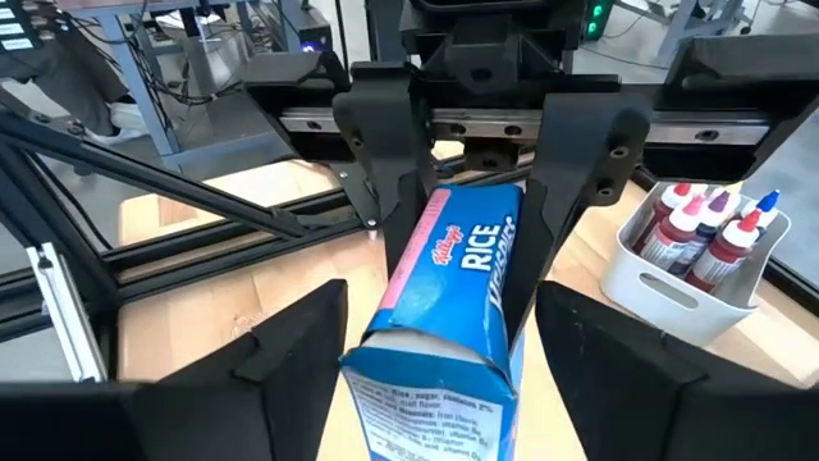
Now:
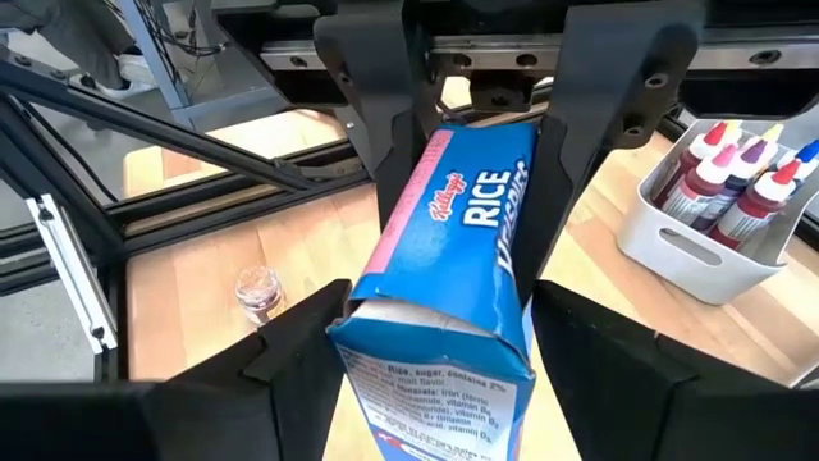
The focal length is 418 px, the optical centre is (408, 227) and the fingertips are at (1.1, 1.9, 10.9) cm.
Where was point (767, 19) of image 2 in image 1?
[707, 106]
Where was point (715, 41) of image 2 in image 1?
[666, 121]
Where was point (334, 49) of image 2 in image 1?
[350, 118]
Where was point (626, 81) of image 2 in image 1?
[595, 152]
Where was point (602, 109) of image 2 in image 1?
[576, 174]
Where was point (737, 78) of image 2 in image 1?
[688, 149]
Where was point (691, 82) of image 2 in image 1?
[652, 150]
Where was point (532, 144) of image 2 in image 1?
[519, 202]
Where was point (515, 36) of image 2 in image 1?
[502, 110]
